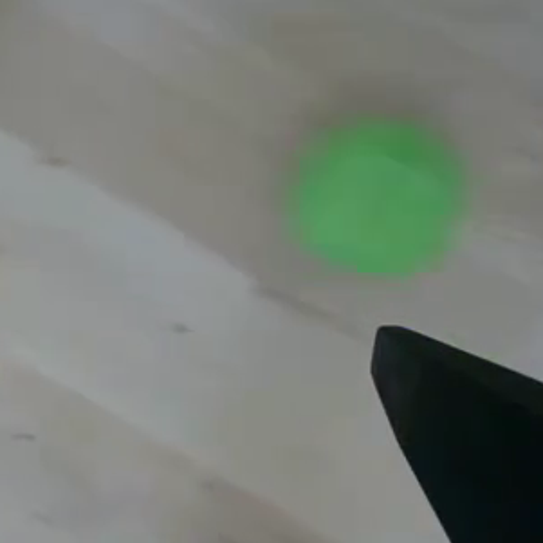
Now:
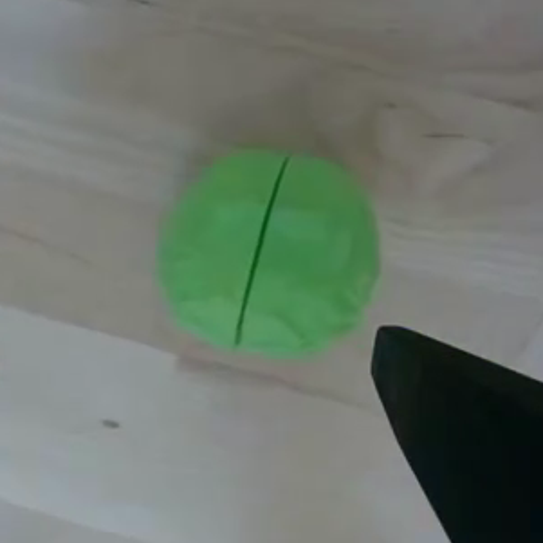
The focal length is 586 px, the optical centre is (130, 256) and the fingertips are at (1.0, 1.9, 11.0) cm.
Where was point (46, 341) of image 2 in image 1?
[152, 245]
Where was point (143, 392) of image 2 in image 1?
[217, 306]
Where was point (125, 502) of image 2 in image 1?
[166, 403]
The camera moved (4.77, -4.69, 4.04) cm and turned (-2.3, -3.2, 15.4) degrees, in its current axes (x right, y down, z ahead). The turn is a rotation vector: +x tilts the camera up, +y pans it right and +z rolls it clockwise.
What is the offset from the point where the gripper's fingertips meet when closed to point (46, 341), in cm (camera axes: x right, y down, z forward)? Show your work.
Match in image 1: (152, 245)
Lens distortion: small
Without the rotation = (152, 245) rotated by (2.3, 3.2, -15.4) degrees = (178, 212)
Shift in x = 178 - 46 = 132 px
Pixels from centre = 178 - 130 = 48 px
Depth = (focal length × move right - pixels from centre × move ahead) / shift = (586 × 4.77 - 48 × 4.04) / 132 = (2795.22 - 193.92) / 132 = 2601.3 / 132 = 19.7 cm
Right of the camera = (x - centre x) × depth / focal length = (46 - 130) × 19.7 / 586 = -2.8 cm
Down from the camera = (y - centre y) × depth / focal length = (341 - 256) × 19.7 / 586 = 2.9 cm
From the fingertips = (right, down, depth) - fingertips = (-2.8, 2.9, 19.7) - (1.0, 1.9, 11.0) = (-3.8, 1.0, 8.7) cm
Between the fingers? no
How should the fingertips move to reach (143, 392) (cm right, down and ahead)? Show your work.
Match in image 1: (217, 306)
Lens distortion: small
Without the rotation = (217, 306) rotated by (2.3, 3.2, -15.4) degrees = (257, 254)
Shift in y = 254 - 392 = -138 px
Pixels from centre = 254 - 256 = -2 px
Depth = (focal length × move down - pixels from centre × move ahead) / shift = (586 × (-4.69) - (-2) × 4.04) / (-138) = (-2748.34 - (-8.08)) / (-138) = -2740.26 / (-138) = 19.9 cm
Right of the camera = (x - centre x) × depth / focal length = (143 - 130) × 19.9 / 586 = 0.4 cm
Down from the camera = (y - centre y) × depth / focal length = (392 - 256) × 19.9 / 586 = 4.6 cm
From the fingertips = (right, down, depth) - fingertips = (0.4, 4.6, 19.9) - (1.0, 1.9, 11.0) = (-0.6, 2.7, 8.9) cm
Between the fingers? no
